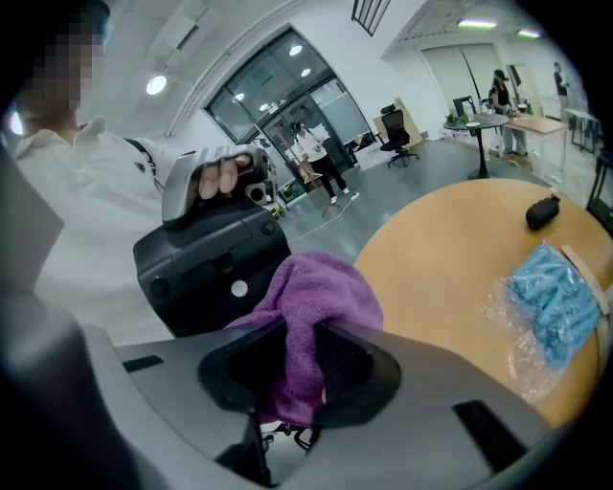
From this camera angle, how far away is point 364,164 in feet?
10.31

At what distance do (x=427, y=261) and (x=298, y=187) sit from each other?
4630 millimetres

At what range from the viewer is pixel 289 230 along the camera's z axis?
10.258 feet

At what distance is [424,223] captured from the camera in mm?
422

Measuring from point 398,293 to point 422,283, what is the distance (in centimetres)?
6.9

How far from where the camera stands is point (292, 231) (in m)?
2.99

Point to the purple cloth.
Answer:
(326,287)

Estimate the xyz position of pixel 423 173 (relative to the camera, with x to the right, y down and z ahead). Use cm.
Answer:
(197.8, -120.4, 178.5)

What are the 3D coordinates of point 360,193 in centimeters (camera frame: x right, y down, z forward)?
(109.3, -100.9, 250.4)

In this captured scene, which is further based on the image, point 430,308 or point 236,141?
point 236,141

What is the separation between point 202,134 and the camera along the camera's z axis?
10.617 ft

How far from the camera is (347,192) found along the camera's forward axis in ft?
9.30

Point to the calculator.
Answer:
(206, 257)

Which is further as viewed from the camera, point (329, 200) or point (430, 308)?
point (329, 200)

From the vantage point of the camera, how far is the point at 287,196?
15.702ft

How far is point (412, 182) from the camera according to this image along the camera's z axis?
1828 mm

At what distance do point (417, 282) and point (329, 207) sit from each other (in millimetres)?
2660

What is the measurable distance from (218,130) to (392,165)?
483.5 centimetres

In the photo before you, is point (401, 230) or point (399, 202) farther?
point (399, 202)
